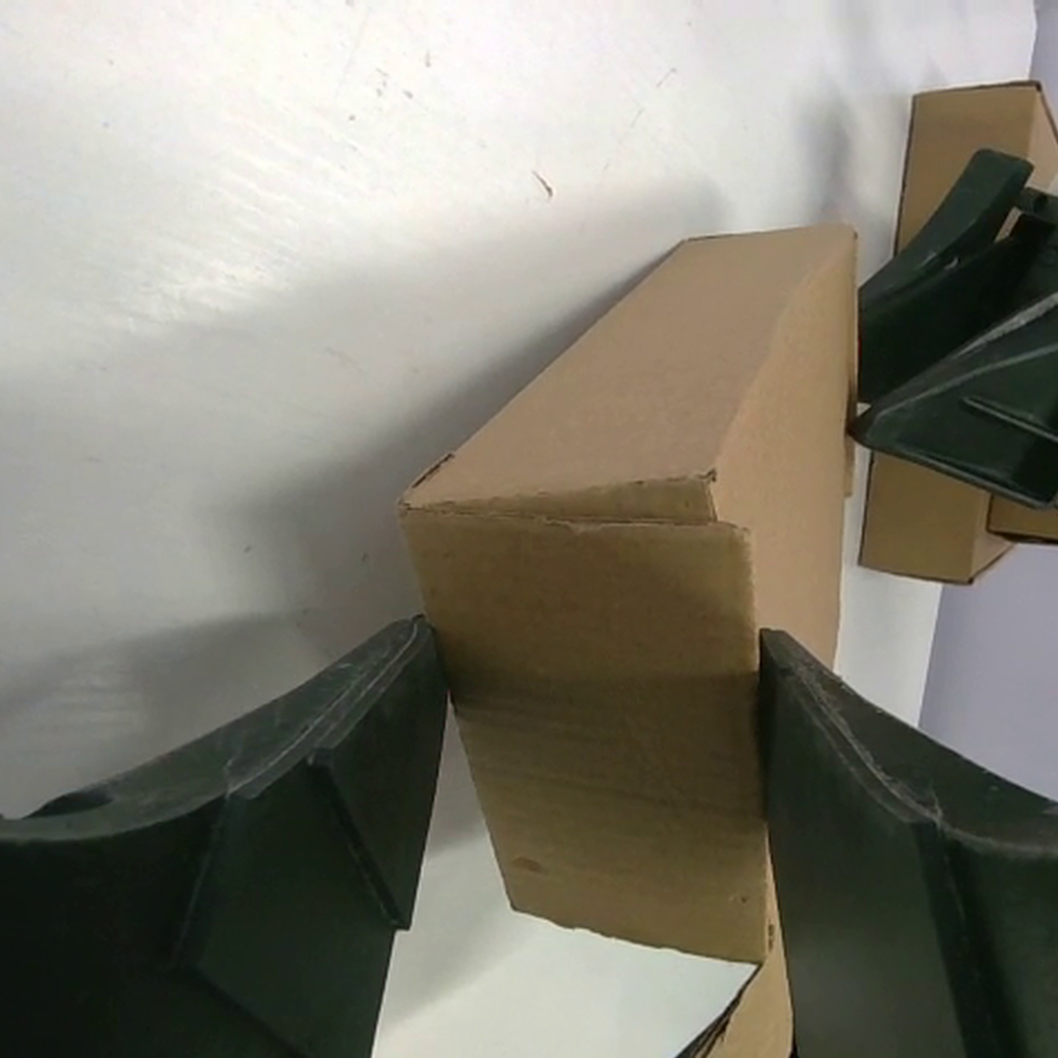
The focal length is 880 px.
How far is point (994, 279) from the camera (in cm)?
32.5
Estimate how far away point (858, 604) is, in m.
0.51
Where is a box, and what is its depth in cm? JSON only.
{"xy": [640, 446], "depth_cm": 13.4}
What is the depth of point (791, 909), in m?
0.11
